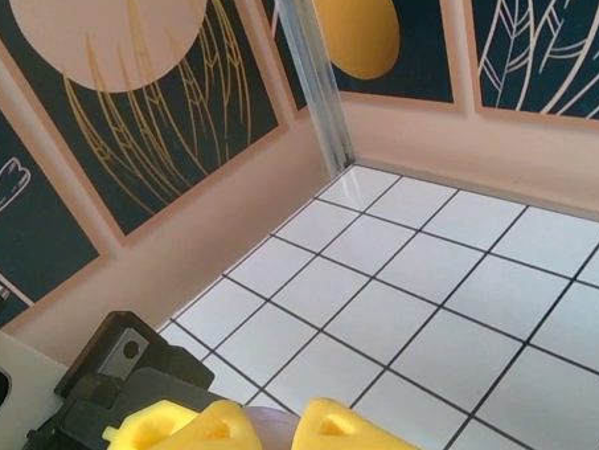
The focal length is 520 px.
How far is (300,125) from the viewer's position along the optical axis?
0.889 meters

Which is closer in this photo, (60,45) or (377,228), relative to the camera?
(60,45)

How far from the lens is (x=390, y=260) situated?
68.8cm

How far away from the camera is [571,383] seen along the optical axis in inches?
19.16

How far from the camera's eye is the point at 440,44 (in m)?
0.686

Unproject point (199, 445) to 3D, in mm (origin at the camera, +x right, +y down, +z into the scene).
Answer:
(-15, 32, 73)

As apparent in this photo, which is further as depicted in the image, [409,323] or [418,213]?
[418,213]

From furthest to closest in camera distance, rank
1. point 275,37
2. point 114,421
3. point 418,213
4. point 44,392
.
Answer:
point 275,37 > point 418,213 > point 44,392 > point 114,421

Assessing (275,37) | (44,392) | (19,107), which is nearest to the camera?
(44,392)

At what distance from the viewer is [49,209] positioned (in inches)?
25.25

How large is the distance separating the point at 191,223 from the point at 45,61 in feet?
0.978

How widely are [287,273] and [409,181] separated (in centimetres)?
24.2

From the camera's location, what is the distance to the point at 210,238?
2.680ft

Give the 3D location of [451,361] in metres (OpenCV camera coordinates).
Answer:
(0.156, 0.141, 0.541)

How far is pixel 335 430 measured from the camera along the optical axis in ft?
0.262

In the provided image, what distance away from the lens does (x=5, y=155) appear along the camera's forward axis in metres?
0.592

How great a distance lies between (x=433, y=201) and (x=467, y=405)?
330 mm

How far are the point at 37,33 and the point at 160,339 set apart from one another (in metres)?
0.542

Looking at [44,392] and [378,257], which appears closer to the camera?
[44,392]

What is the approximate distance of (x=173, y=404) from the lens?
135mm

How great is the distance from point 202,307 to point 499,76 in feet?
1.592

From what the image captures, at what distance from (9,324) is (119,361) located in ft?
1.870

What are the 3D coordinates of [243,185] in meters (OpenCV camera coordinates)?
(-0.090, -0.062, 0.839)
